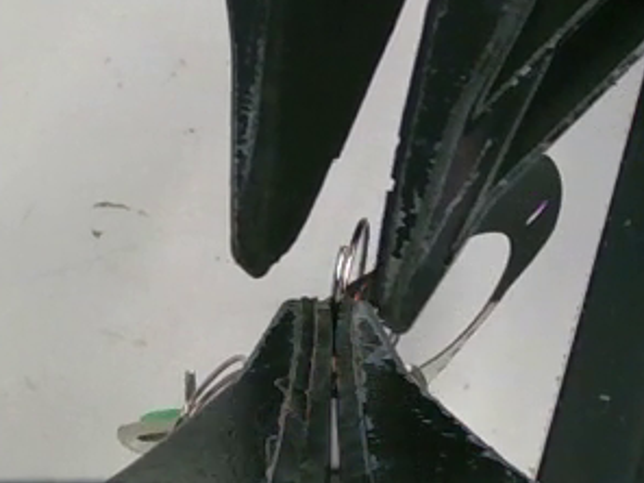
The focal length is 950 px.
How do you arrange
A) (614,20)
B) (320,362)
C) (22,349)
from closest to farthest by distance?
(320,362)
(614,20)
(22,349)

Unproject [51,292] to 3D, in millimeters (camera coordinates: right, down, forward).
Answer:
(-129, 24, 455)

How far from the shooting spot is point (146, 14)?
0.520 m

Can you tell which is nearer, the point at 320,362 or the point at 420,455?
the point at 420,455

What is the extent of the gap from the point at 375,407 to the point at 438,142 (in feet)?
0.194

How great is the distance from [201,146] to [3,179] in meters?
0.100

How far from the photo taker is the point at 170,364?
443 millimetres

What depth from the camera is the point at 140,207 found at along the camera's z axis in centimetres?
47.3

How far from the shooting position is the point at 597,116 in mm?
502

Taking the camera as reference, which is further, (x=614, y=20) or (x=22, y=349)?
(x=22, y=349)

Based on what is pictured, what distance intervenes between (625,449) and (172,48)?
308 mm

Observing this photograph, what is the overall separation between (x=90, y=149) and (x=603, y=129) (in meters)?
0.269

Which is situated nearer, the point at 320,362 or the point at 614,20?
the point at 320,362

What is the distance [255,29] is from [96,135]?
353 mm

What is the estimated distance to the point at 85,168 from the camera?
1.580 ft

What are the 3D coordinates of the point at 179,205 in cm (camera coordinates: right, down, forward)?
(-7.1, -1.8, 47.5)

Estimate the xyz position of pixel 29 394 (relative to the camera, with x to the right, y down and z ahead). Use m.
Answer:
(-0.133, 0.069, 0.435)

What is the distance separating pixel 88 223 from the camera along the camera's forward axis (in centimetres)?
47.0

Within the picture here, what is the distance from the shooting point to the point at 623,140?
49.7 centimetres

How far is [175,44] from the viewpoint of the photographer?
51.3 centimetres

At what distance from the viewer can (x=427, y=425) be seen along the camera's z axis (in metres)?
0.094

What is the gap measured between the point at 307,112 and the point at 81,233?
323 mm

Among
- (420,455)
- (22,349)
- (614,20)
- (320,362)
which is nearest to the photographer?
(420,455)
